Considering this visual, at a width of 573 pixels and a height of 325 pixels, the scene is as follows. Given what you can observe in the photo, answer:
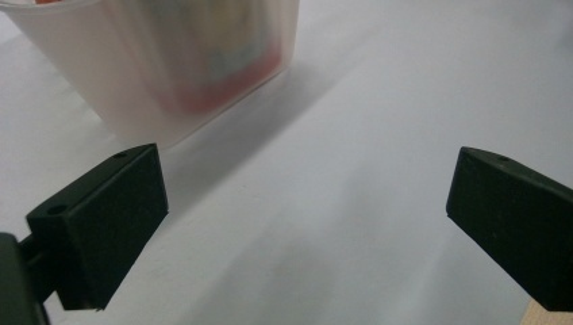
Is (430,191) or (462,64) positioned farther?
(462,64)

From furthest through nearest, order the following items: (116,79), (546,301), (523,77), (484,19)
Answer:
1. (484,19)
2. (523,77)
3. (116,79)
4. (546,301)

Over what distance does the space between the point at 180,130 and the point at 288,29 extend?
91 millimetres

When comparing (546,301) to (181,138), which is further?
(181,138)

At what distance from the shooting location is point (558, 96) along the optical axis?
0.191 meters

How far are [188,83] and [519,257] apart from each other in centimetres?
15.0

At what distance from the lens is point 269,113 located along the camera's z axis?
0.190 metres

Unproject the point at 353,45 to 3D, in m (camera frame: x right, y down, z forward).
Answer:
(0.052, -0.092, 0.229)

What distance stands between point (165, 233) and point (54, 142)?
10.3 centimetres

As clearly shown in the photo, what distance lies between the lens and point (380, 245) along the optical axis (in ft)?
0.455

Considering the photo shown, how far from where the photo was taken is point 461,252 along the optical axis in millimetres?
136

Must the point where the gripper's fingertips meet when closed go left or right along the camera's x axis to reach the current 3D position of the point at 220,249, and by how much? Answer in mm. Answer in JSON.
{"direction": "left", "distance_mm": 41}

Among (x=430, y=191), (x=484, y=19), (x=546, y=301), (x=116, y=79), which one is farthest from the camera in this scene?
(x=484, y=19)

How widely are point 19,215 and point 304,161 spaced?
0.154m

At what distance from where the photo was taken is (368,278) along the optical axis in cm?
13.0

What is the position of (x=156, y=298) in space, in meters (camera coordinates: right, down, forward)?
(-0.058, 0.060, 0.128)

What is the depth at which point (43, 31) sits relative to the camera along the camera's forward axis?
3.97 inches

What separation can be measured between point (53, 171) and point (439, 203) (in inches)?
8.50

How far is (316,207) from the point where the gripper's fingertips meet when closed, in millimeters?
45

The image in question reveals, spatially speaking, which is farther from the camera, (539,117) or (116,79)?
(539,117)

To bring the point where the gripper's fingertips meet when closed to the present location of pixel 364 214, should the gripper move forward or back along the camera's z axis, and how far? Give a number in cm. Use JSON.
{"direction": "forward", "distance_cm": 3.6}

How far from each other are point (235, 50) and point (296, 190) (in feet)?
0.276

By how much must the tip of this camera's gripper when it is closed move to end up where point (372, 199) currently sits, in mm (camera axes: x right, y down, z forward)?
(35, 17, 41)

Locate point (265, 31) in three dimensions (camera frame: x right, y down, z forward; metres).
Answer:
(-0.012, -0.076, 0.170)

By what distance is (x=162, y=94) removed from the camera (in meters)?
0.146

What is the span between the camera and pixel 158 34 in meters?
0.122

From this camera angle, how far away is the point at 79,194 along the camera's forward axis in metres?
0.063
